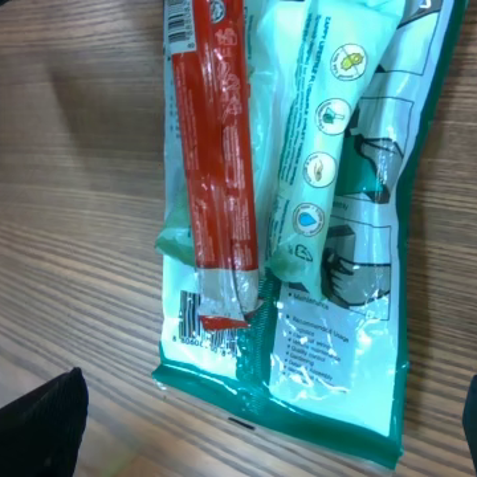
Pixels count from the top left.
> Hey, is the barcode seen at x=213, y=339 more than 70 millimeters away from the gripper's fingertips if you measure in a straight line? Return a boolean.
True
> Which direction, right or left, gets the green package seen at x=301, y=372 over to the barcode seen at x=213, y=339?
Left.
